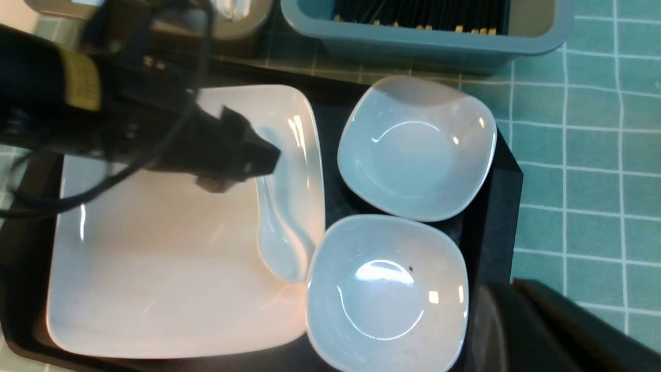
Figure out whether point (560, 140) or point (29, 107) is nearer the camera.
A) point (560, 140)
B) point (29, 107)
B)
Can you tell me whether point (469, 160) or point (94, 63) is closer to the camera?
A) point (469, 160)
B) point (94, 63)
B)
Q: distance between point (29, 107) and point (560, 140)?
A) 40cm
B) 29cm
A)
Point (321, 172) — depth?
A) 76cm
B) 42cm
B)
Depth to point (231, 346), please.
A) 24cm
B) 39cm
B)
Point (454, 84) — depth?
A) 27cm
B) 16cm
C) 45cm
C)
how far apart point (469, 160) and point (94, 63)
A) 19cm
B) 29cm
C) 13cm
B)
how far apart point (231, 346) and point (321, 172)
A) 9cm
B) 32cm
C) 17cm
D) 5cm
C)
